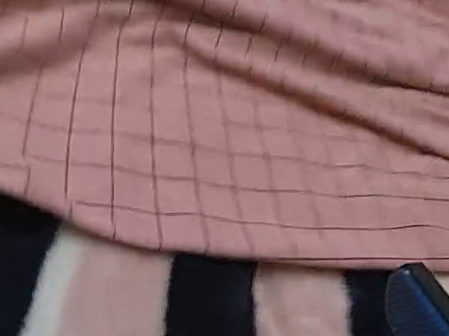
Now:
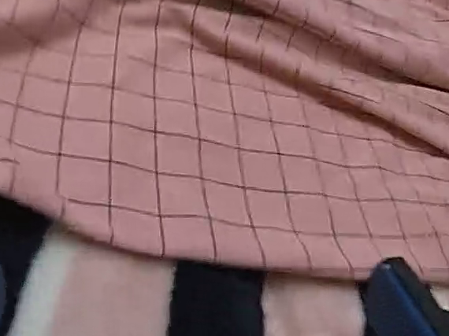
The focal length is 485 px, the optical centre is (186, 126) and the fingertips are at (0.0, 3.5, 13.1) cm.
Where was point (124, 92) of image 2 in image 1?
[124, 106]
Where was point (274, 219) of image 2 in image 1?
[263, 215]
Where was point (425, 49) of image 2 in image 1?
[409, 54]
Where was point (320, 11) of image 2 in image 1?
[306, 24]
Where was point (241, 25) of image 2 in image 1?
[231, 40]
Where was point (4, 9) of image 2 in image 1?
[13, 35]
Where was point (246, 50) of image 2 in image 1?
[236, 64]
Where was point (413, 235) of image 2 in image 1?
[398, 227]
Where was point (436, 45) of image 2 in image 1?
[420, 49]
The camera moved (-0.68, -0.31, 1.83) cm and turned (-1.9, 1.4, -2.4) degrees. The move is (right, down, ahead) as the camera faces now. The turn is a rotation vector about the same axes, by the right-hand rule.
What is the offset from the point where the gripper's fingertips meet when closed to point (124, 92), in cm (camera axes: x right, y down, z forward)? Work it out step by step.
In image 1: (124, 106)
Lens distortion: small
Corrected for the turn = (124, 106) rotated by (1.9, -1.4, 2.4) degrees = (113, 87)
Disparity in x = 113 - 124 = -11 px
Pixels from centre = 113 - 186 = -73 px
Depth = (focal length * move right - pixels from centre * move ahead) / disparity = (485 * (-0.68) - (-73) * 1.83) / (-11) = (-329.8 - (-133.59)) / (-11) = -196.21 / (-11) = 17.8 cm
Right of the camera = (x - centre x) * depth / focal length = (124 - 186) * 17.8 / 485 = -2.3 cm
Down from the camera = (y - centre y) * depth / focal length = (92 - 126) * 17.8 / 485 = -1.2 cm
From the fingertips = (right, down, depth) - fingertips = (-2.3, -1.2, 17.8) - (0.0, 3.5, 13.1) = (-2.3, -4.7, 4.7) cm
Is that point where the fingertips would close? no
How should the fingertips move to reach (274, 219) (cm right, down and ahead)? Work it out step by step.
In image 1: (263, 215)
Lens distortion: small
Corrected for the turn = (263, 215) rotated by (1.9, -1.4, 2.4) degrees = (247, 201)
Disparity in x = 247 - 274 = -27 px
Pixels from centre = 247 - 186 = 61 px
Depth = (focal length * move right - pixels from centre * move ahead) / disparity = (485 * (-0.68) - 61 * 1.83) / (-27) = (-329.8 - 111.63) / (-27) = -441.43 / (-27) = 16.3 cm
Right of the camera = (x - centre x) * depth / focal length = (274 - 186) * 16.3 / 485 = 3.0 cm
Down from the camera = (y - centre y) * depth / focal length = (219 - 126) * 16.3 / 485 = 3.1 cm
From the fingertips = (right, down, depth) - fingertips = (3.0, 3.1, 16.3) - (0.0, 3.5, 13.1) = (3.0, -0.4, 3.2) cm
Is that point where the fingertips would close? no
